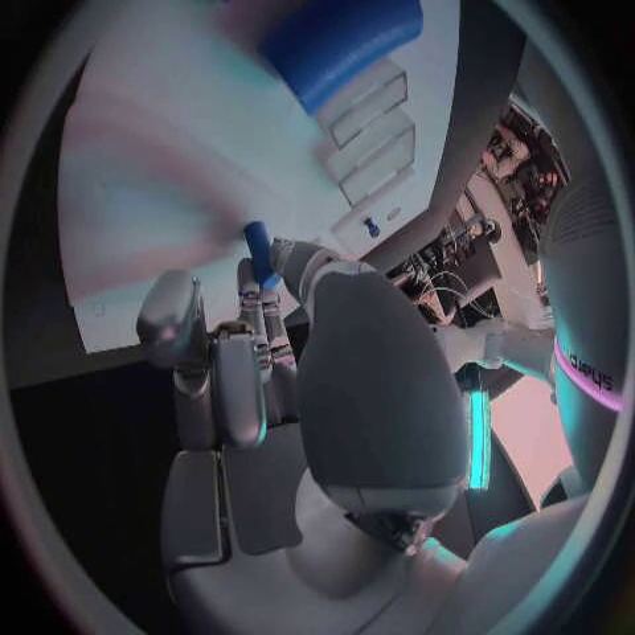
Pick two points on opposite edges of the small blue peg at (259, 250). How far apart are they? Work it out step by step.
Real size ≈ 4.3 cm
Edges: (252, 222), (270, 287)
Size in pixels = √((270 - 252)² + (287 - 222)²) = 67 px
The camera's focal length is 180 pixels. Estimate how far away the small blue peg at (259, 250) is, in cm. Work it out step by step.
Depth = focal length × real size / size in pixels = 180 × 4.3 / 67 = 11.6 cm
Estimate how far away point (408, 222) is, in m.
0.29
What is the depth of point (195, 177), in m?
0.07
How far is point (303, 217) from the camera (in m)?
0.16
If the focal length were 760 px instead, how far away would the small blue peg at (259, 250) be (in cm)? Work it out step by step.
Depth = focal length × real size / size in pixels = 760 × 4.3 / 67 = 48.8 cm
